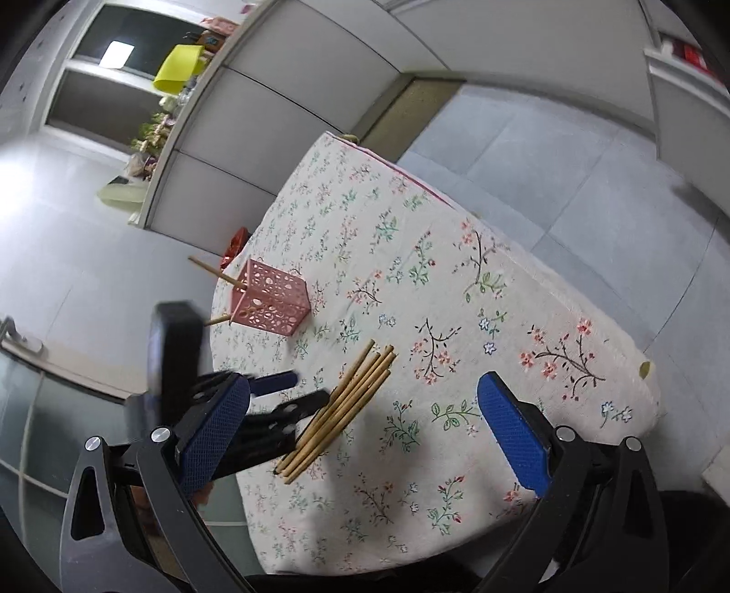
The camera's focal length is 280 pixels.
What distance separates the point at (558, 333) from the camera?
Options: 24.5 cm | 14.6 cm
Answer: 14.6 cm
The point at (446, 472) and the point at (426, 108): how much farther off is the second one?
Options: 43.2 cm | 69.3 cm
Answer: 69.3 cm
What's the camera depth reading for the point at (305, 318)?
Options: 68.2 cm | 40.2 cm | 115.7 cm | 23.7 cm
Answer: 40.2 cm
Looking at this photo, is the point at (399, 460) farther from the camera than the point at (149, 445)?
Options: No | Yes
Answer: Yes
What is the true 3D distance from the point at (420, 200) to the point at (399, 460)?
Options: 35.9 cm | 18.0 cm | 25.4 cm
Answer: 25.4 cm
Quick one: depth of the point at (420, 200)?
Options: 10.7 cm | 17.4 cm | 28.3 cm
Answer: 28.3 cm
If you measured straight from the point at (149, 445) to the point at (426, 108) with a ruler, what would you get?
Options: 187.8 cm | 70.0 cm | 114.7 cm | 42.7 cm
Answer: 114.7 cm
